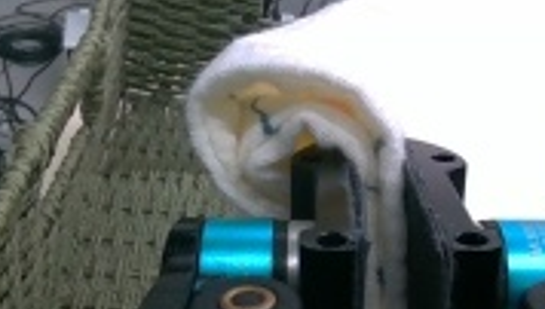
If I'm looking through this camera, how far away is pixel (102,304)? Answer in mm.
It's 304 millimeters away.
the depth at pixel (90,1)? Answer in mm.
2232 millimeters from the camera.
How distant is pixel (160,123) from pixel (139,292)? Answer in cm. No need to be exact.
It's about 15 centimeters.
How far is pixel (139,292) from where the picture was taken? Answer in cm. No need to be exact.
That's 31 centimeters.
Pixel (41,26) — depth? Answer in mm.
Depth: 2024 millimeters.
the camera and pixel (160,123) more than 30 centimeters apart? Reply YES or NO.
YES
